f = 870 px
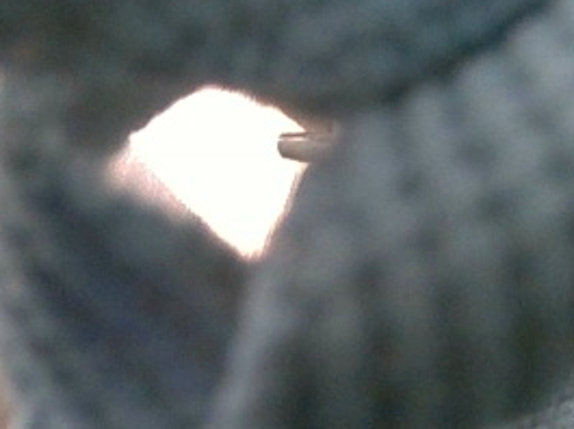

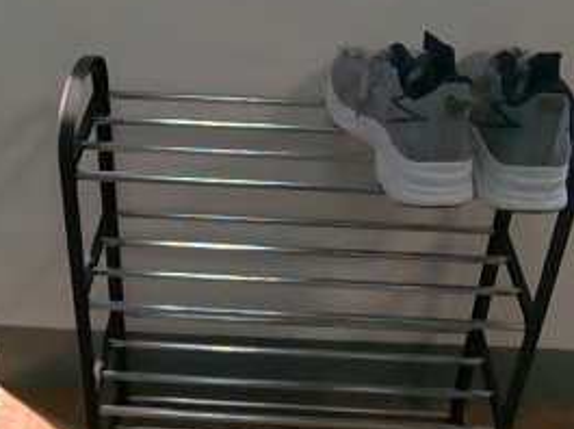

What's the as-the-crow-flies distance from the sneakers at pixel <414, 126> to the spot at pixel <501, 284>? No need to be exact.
38 cm
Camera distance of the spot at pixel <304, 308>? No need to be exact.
111 cm
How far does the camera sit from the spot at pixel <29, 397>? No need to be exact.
120 cm
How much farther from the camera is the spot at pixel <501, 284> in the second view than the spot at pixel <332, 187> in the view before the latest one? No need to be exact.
103 cm
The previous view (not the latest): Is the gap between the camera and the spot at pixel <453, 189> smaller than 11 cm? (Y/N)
Y
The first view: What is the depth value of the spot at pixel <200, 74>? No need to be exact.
6 cm
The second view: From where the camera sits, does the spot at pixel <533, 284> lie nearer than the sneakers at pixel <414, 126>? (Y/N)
N
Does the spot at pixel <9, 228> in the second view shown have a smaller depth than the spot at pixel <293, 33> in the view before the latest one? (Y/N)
N
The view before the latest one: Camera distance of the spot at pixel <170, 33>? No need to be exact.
6 cm
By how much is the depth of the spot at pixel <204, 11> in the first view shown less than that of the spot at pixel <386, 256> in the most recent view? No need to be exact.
99 cm
